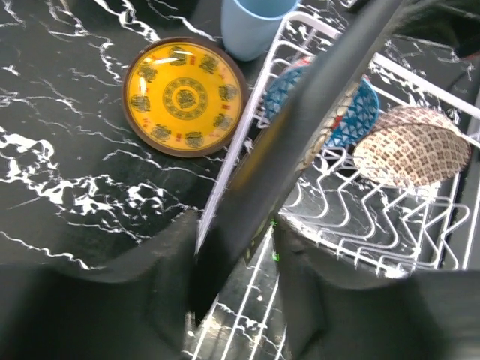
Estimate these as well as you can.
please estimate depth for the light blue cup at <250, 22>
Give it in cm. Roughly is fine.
30
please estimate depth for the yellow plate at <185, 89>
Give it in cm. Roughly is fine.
36
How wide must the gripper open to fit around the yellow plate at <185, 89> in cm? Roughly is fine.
14
